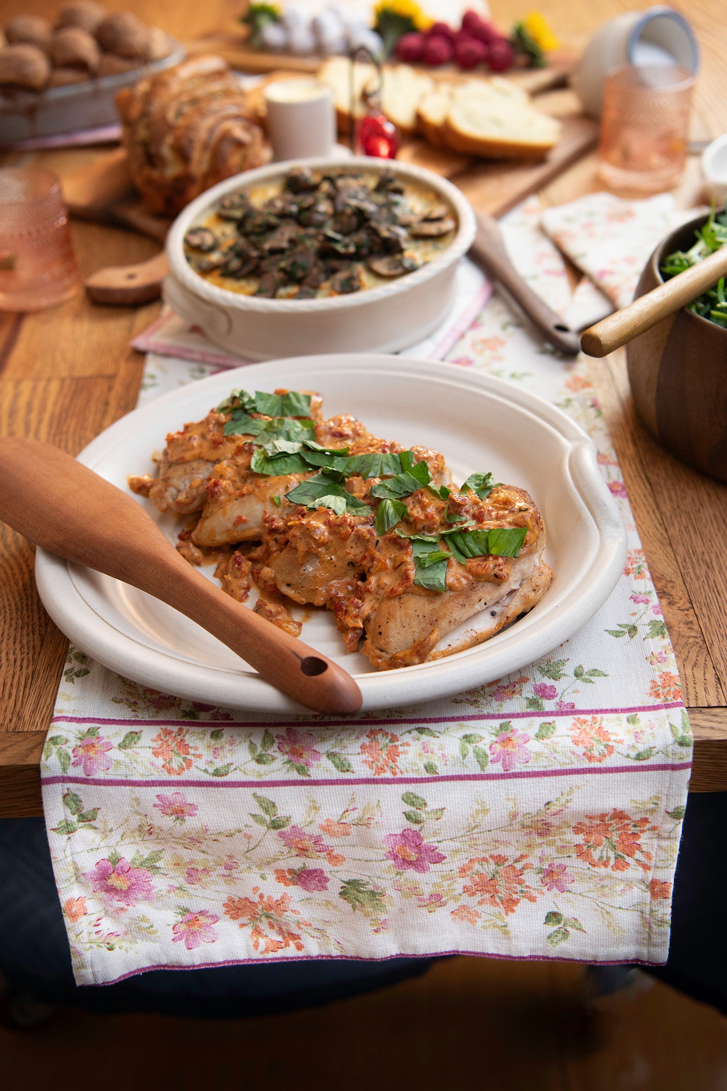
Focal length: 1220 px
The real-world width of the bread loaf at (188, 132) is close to 6 inches.
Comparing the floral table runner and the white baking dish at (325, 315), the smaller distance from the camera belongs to the floral table runner.
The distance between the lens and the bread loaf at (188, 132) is 47 inches.
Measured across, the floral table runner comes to 14 inches.
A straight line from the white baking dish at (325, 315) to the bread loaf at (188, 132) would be 14 inches long.
